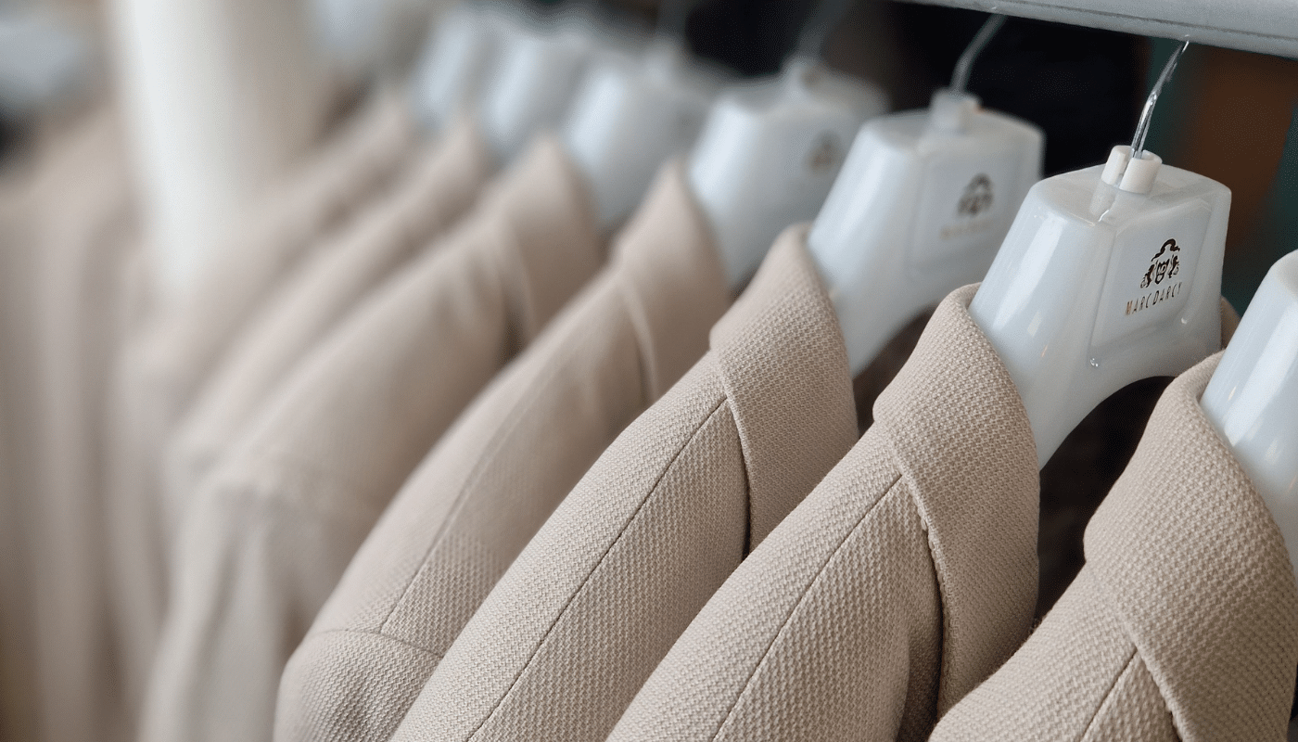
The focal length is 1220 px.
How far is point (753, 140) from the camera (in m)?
0.765
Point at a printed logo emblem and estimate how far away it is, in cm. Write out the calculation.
Location: (1159, 278)
Endpoints: (1133, 313), (1177, 246)
Size in the image = sqrt((1177 - 1133)^2 + (313 - 246)^2) = 80 px
True size: about 3.5 cm
Depth = focal length * true size / size in the image = 1220 * 3.5 / 80 = 53.4 cm
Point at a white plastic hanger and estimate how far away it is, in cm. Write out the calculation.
Location: (1106, 284)
Endpoints: (1028, 416), (1180, 49)
Size in the image = sqrt((1180 - 1028)^2 + (416 - 49)^2) = 397 px
True size: about 16.9 cm
Depth = focal length * true size / size in the image = 1220 * 16.9 / 397 = 51.9 cm
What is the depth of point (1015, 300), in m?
0.513
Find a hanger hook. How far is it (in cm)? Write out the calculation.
Location: (1154, 101)
Endpoints: (1132, 159), (1187, 41)
Size in the image = sqrt((1187 - 1132)^2 + (159 - 41)^2) = 130 px
True size: about 5.6 cm
Depth = focal length * true size / size in the image = 1220 * 5.6 / 130 = 52.6 cm
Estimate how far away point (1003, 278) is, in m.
0.517
